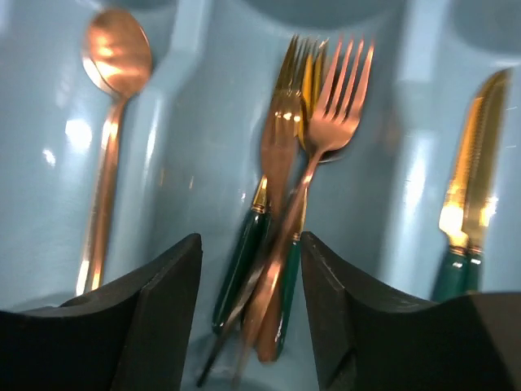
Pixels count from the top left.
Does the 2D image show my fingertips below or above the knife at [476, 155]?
below
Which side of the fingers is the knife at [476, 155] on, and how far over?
right 13.7 cm
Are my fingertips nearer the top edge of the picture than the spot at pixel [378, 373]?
yes
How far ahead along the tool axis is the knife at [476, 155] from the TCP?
6.3 cm
